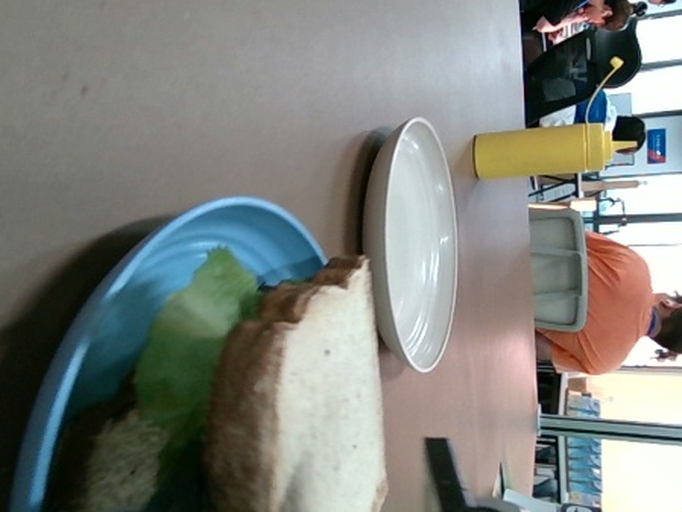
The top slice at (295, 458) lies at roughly fifteen centimetres from the camera.
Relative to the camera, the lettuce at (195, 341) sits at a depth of seventeen centimetres.
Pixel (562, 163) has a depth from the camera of seventy-eight centimetres.
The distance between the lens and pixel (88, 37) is twenty centimetres.
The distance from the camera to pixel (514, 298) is one hundred twenty centimetres.
